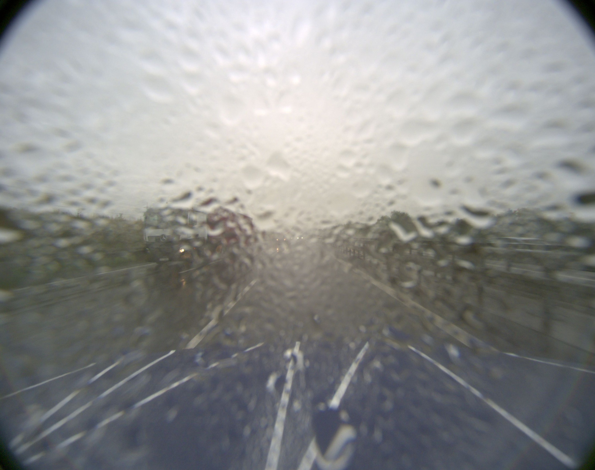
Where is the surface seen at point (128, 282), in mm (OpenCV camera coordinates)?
(-6606, 1743, 8099)

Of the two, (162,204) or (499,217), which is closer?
(162,204)

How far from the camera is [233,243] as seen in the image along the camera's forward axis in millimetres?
17693

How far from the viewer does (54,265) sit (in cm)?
1040

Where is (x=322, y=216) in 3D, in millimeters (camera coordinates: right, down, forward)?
(376, -317, 3260)

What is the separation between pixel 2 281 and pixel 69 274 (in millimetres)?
2395

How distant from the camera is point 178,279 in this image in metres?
8.37

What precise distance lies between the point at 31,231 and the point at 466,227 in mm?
55055

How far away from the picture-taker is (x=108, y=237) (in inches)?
756

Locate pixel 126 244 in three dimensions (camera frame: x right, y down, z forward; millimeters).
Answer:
(-16471, 680, 19943)

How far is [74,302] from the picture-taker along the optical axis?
226 inches

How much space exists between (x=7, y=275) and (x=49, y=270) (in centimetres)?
164

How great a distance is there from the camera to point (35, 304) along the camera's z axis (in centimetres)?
561

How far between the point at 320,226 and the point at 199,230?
1122 cm

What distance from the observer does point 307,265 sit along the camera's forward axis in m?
10.0

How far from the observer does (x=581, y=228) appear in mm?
21139

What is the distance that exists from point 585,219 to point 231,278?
3519cm

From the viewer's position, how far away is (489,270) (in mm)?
9180

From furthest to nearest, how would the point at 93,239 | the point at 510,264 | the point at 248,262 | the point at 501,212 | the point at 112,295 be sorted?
the point at 501,212
the point at 93,239
the point at 248,262
the point at 112,295
the point at 510,264

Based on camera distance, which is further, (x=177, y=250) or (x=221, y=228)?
(x=221, y=228)

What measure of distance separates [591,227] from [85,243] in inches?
1794

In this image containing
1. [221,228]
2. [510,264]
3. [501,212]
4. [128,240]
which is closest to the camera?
[510,264]

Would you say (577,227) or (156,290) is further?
(577,227)
